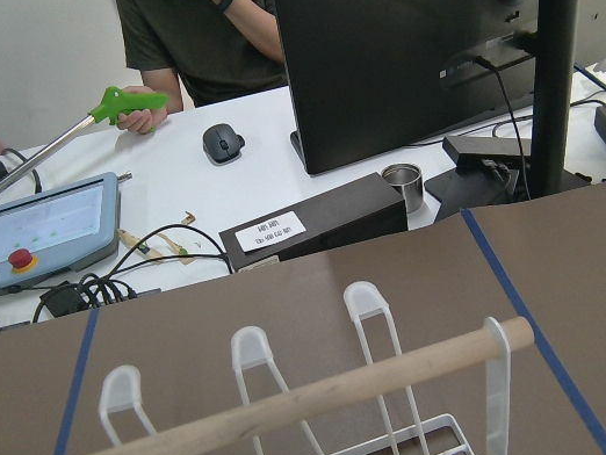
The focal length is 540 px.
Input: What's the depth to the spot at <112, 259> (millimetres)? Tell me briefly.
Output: Looking through the camera, the spot at <112, 259> is about 806 millimetres away.
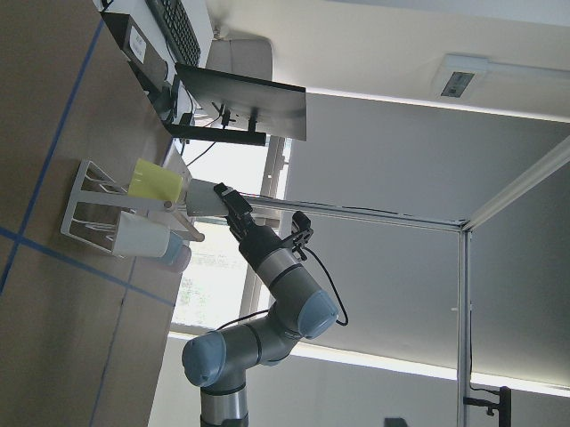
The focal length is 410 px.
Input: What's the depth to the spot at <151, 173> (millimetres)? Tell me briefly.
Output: Looking through the camera, the spot at <151, 173> is about 713 millimetres away.
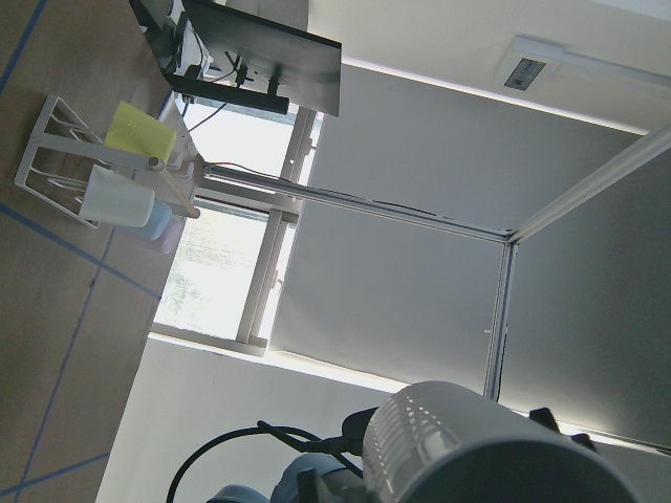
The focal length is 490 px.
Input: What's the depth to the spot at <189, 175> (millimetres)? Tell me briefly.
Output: Looking through the camera, the spot at <189, 175> is about 1245 millimetres away.
